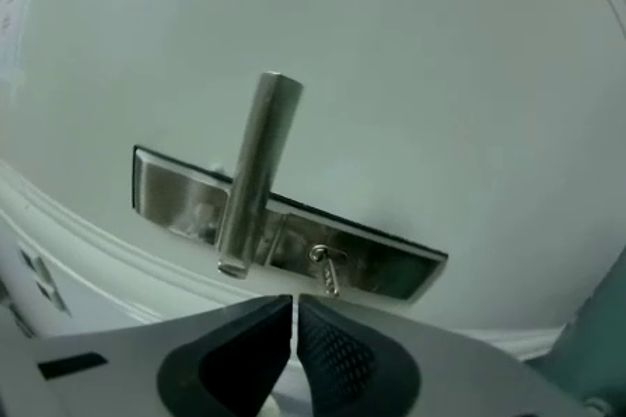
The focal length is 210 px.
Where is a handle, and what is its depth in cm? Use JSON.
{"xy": [276, 101], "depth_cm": 8.6}
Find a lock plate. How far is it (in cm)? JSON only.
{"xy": [175, 195], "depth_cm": 17.6}
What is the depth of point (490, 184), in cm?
15.8
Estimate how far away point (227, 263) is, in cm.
13.0
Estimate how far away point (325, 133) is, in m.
0.15
